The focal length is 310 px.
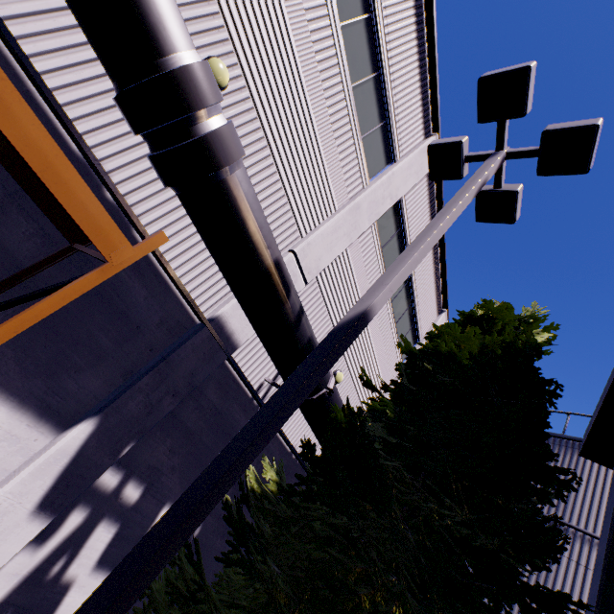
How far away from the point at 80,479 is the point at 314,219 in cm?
664

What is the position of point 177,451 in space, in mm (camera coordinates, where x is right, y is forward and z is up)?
(-2622, 6191, -2912)

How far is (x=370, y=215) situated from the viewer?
8703mm

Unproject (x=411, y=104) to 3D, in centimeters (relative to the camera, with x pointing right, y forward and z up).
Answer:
(313, 922, 609)

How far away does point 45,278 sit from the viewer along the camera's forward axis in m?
4.11

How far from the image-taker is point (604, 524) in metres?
6.87

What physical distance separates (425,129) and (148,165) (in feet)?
30.0

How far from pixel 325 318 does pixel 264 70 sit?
570 cm

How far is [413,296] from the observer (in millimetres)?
12492

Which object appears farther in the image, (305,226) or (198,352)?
(305,226)

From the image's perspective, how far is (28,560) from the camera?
15.6 ft

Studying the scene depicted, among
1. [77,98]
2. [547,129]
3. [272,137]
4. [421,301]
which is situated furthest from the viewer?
[421,301]

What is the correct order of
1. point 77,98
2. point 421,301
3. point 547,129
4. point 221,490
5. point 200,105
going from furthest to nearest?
point 421,301 → point 547,129 → point 77,98 → point 200,105 → point 221,490

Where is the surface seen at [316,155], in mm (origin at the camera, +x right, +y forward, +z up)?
(208, 7016, 3453)

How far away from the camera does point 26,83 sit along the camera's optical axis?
358 cm

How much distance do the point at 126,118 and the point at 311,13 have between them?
16.1 ft

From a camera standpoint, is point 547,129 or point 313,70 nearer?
point 547,129

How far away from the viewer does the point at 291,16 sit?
19.0ft

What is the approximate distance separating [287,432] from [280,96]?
8069mm

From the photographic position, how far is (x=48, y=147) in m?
2.44

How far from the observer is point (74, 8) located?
9.82 feet

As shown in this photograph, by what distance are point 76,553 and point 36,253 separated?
5061 millimetres

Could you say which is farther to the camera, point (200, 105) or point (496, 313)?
point (496, 313)
